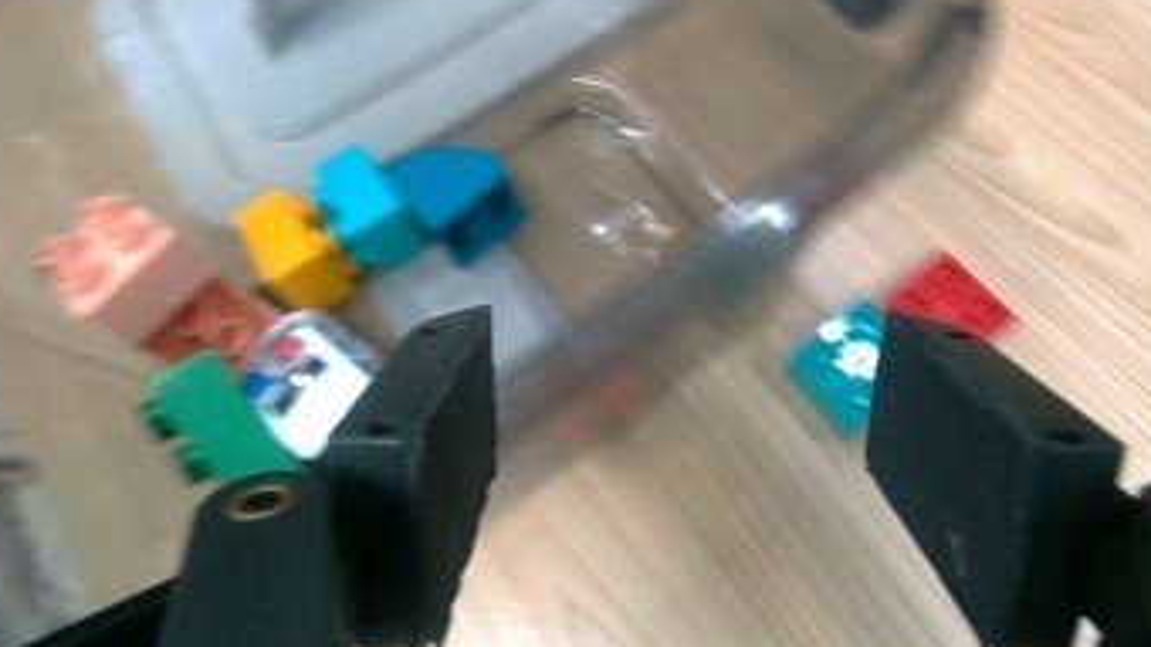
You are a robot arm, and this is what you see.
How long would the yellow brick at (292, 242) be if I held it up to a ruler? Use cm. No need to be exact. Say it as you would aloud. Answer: Four centimetres
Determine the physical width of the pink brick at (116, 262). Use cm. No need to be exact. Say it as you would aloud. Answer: Four centimetres
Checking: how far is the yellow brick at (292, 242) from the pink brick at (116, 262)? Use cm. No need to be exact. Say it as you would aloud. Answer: Five centimetres
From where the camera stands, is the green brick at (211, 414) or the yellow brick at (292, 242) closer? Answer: The green brick
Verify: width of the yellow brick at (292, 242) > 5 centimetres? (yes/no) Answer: No
